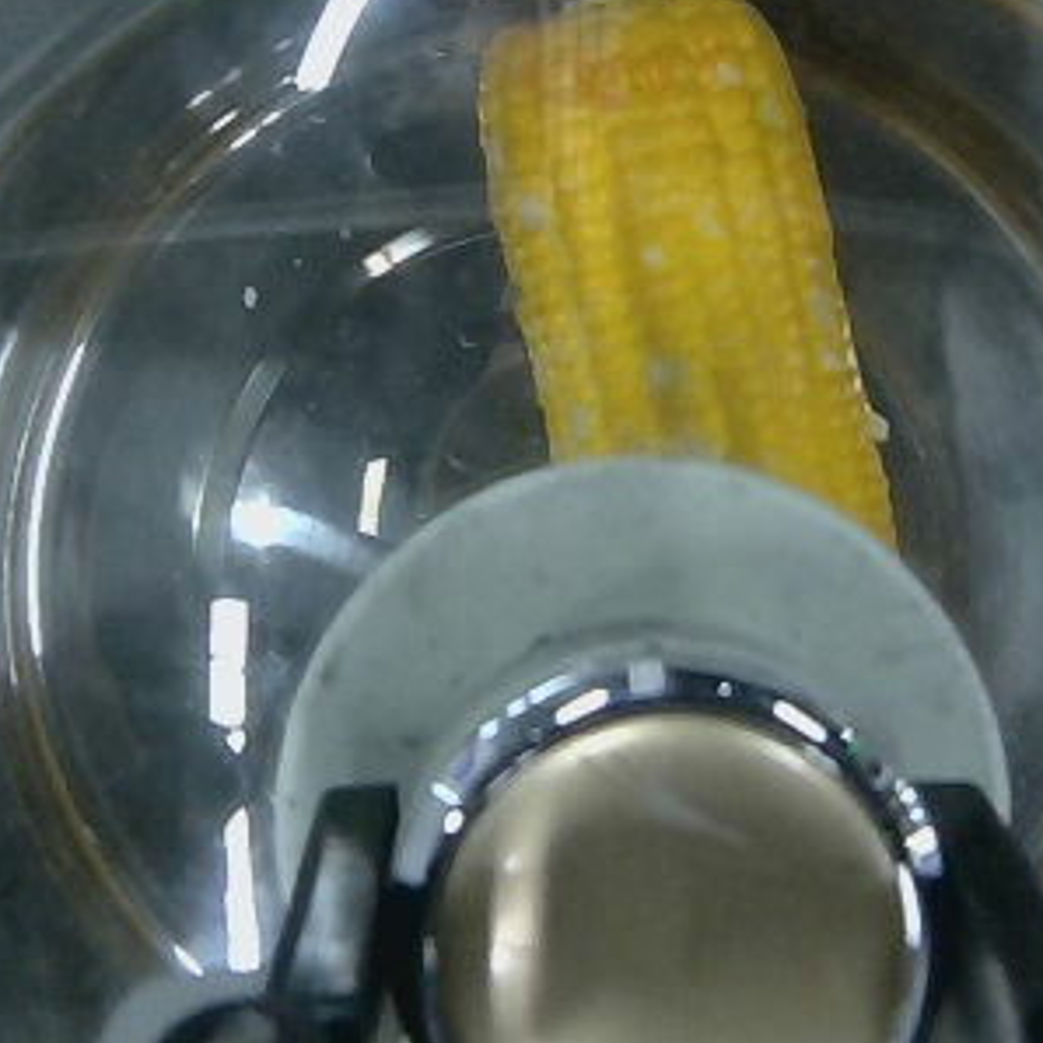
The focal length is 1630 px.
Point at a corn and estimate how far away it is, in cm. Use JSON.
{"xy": [656, 201], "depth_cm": 22.8}
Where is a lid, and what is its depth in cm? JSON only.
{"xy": [68, 323], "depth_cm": 23.6}
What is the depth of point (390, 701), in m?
0.148
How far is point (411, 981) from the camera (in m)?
0.131
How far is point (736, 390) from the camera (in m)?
0.229
